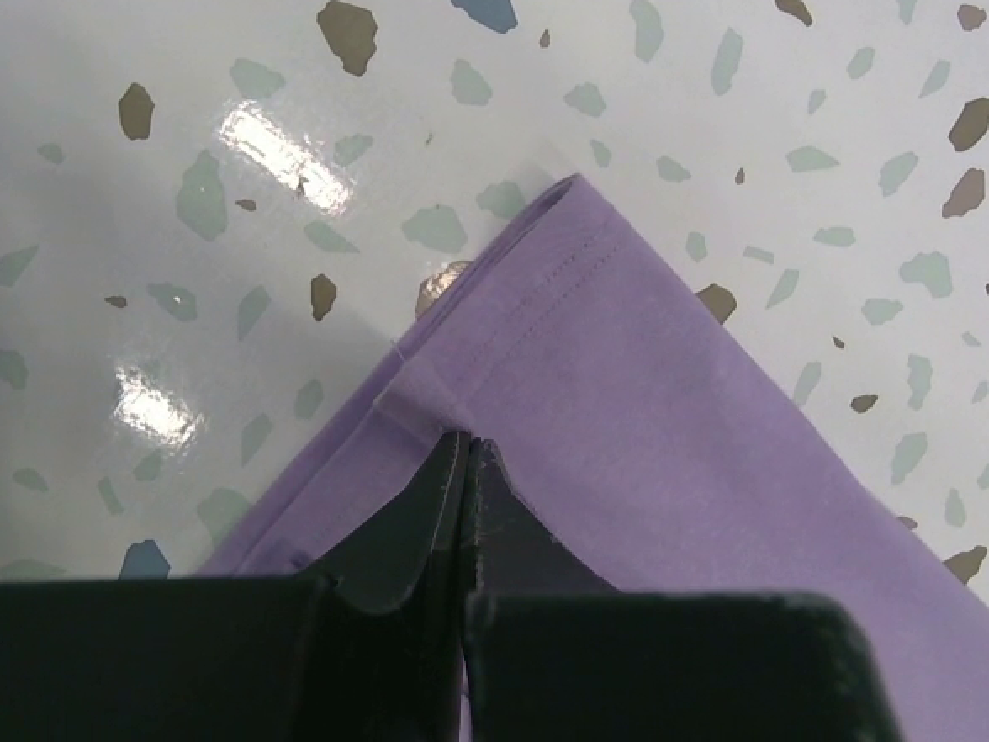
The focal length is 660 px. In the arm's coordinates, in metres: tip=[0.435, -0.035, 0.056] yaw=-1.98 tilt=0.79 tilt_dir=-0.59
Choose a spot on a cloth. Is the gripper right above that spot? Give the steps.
Cloth: at (650, 443)
Where the gripper would land: (448, 418)
Offset right in the image: about 0.062 m
Offset up in the image: about -0.009 m
Image right, in the arm's axes = (cos(yaw), sin(yaw)) = (cos(-1.98), sin(-1.98)) = (-0.398, -0.917)
Image up, in the arm's axes = (-sin(yaw), cos(yaw)) = (0.917, -0.398)
Move = offset right * image right + offset up * image up = 0.062 * (-0.398, -0.917) + (-0.009) * (0.917, -0.398) = (-0.033, -0.053) m
Goal = tip + move = (0.435, -0.035) + (-0.033, -0.053) = (0.402, -0.088) m
Distance to move = sqrt((-0.033)^2 + (-0.053)^2) = 0.062 m
Lined up (within 0.02 m)? 0.062 >= 0.02, so no
